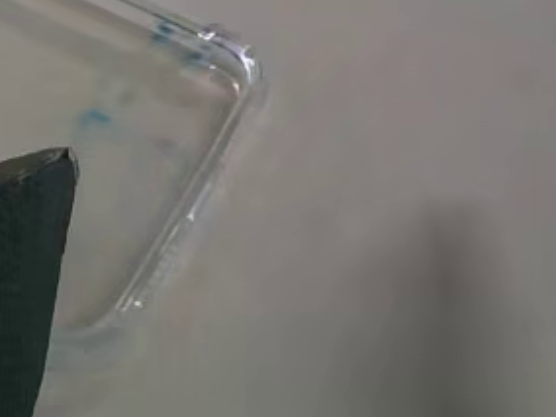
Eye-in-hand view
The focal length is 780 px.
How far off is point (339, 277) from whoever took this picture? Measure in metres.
roughly 0.131 m
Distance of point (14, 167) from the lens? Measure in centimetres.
roughly 9.0 cm
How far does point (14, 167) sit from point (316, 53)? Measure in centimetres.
roughly 7.4 cm
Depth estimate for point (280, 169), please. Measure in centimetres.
roughly 13.8 cm
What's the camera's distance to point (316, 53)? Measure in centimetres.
roughly 14.8 cm
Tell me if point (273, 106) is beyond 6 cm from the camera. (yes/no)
yes
